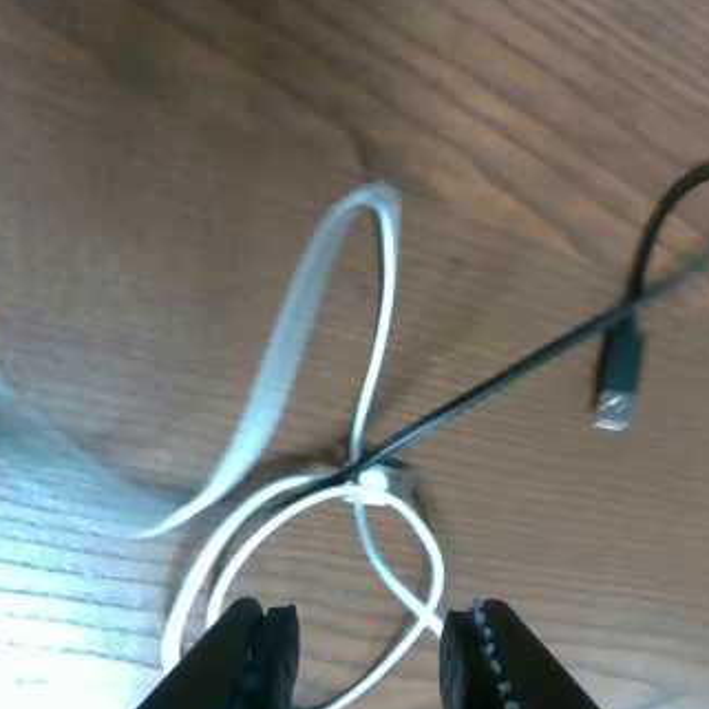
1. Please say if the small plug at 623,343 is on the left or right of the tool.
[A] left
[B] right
B
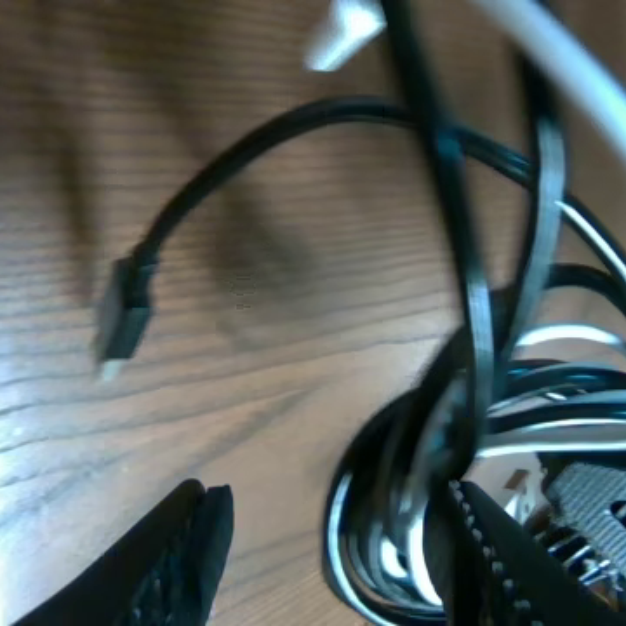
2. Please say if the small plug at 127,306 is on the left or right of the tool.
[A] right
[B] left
B
